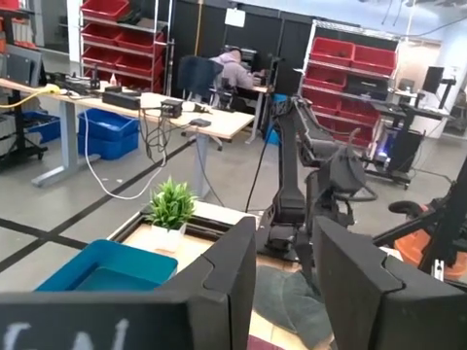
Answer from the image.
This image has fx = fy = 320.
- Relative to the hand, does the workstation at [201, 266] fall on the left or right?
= left
